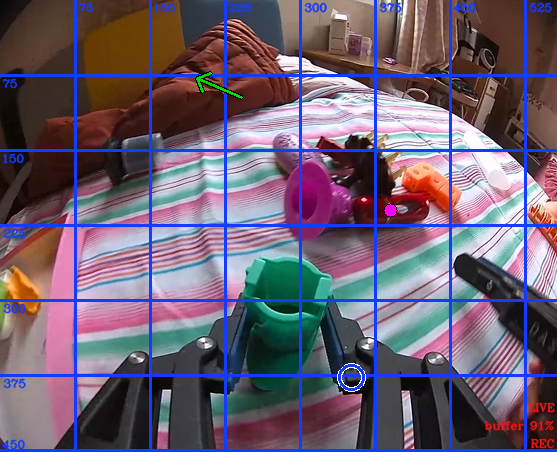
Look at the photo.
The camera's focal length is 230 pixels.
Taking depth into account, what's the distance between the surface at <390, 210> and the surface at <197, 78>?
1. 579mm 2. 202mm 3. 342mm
3
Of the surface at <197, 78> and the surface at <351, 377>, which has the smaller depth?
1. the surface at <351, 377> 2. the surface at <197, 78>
1
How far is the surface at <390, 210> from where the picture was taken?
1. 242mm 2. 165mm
2
